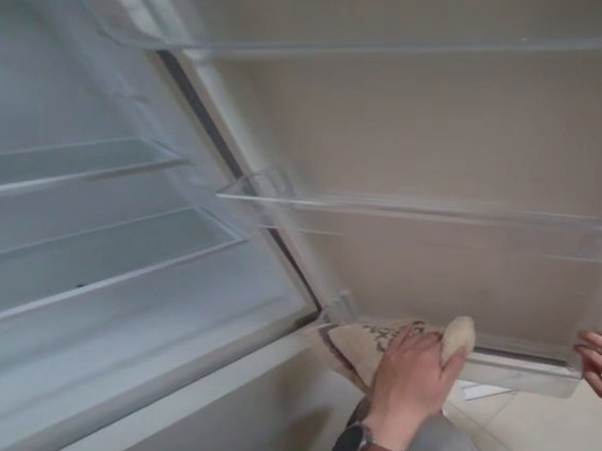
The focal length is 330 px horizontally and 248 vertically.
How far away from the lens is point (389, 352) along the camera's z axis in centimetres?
38.0

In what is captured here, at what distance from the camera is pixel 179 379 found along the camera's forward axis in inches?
25.66

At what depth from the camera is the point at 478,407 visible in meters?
0.875

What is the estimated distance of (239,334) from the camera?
687 millimetres

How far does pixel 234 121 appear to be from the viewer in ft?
1.244

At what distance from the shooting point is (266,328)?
69.0 cm

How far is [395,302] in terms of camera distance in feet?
1.623

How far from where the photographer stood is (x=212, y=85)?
0.357 meters

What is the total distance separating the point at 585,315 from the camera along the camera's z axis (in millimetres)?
303

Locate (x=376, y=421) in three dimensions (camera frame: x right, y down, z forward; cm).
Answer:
(6.4, 26.1, 31.7)
